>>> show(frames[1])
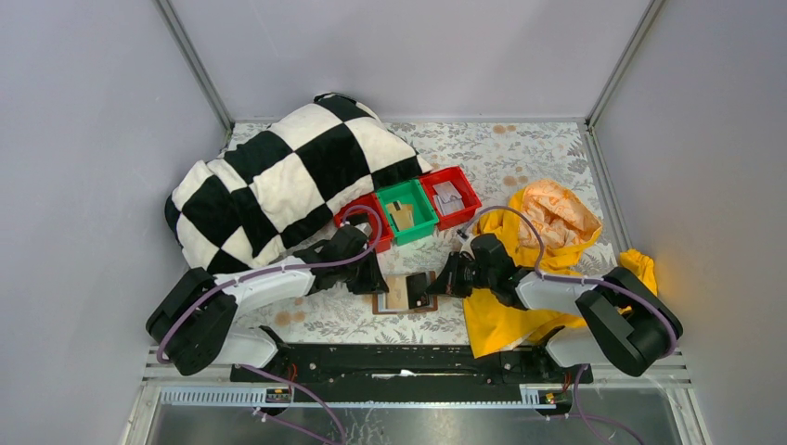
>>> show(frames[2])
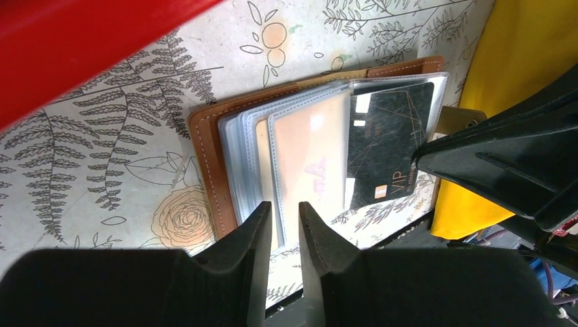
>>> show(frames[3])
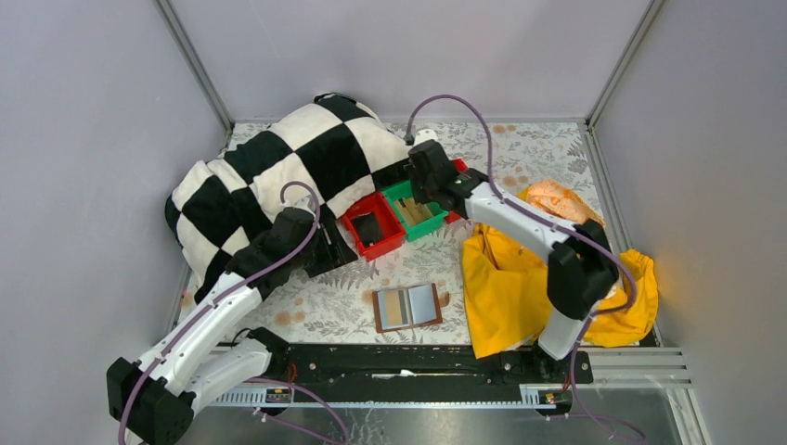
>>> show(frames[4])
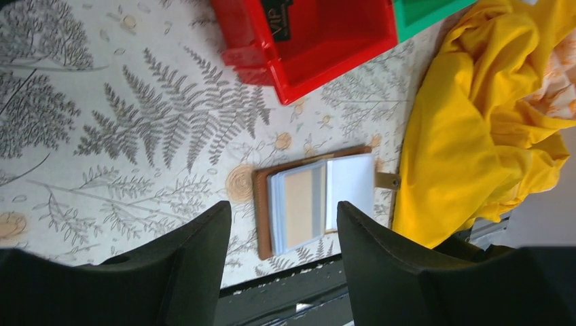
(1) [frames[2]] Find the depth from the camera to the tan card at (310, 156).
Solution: Measured from the camera, the tan card at (310, 156) is 6 in away.
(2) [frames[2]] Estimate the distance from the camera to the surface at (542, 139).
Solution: The surface at (542, 139) is at a depth of 7 in.
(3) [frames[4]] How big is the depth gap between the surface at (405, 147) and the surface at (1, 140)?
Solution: The front-to-back separation from the surface at (1, 140) back to the surface at (405, 147) is 9 in.
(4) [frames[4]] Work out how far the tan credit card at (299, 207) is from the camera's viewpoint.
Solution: Seen from the camera, the tan credit card at (299, 207) lies at a depth of 12 in.
